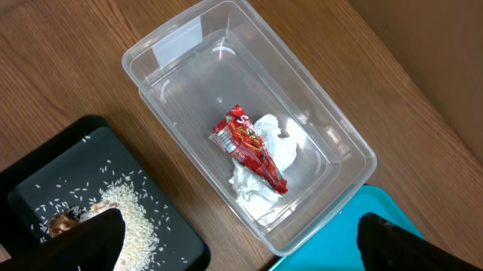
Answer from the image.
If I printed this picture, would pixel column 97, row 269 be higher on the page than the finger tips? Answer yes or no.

No.

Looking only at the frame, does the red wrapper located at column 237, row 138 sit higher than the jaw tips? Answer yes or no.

Yes.

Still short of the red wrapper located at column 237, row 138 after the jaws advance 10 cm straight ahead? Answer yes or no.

Yes.

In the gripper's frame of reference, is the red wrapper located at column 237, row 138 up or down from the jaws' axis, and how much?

7.9 cm down.

